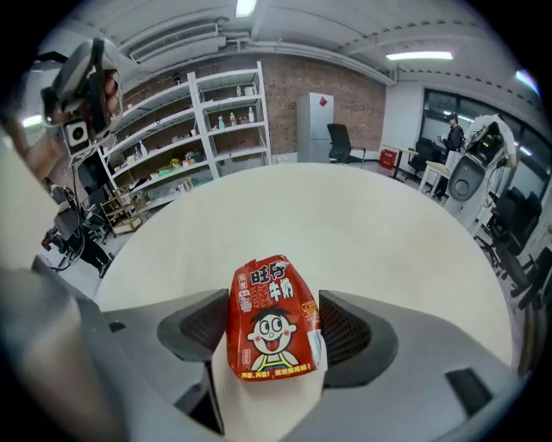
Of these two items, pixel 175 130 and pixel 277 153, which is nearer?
pixel 175 130

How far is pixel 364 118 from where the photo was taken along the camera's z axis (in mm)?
2590

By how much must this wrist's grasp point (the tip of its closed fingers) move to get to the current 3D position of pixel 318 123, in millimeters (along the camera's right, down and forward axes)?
(910, -2000, 1929)

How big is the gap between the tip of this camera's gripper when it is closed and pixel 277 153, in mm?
3189

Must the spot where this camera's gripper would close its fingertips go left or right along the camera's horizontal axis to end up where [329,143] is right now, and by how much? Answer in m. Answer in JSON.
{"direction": "right", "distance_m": 1.164}

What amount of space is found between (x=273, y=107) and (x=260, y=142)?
796 millimetres

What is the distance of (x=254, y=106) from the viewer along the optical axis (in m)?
2.012

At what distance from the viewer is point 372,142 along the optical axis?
3104mm

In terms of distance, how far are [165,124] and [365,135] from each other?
491.7 centimetres

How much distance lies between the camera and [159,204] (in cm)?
211.1

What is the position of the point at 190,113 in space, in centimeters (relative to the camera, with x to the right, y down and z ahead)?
(-130.0, -180.5, 152.3)

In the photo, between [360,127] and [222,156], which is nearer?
[222,156]

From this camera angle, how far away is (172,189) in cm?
228.8

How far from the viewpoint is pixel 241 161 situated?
8.776ft

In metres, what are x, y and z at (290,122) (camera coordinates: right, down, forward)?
(0.417, -2.252, 2.405)

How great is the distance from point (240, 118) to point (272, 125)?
2.798ft

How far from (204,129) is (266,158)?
1419mm

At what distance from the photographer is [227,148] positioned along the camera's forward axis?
239.4 centimetres

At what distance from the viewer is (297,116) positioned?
2.284m

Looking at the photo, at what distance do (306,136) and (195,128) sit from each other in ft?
6.754

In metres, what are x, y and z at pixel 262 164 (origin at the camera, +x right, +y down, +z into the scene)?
(-0.192, -1.388, 2.811)

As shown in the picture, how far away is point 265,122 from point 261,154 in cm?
89.5

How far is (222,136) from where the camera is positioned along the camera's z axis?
2.236m
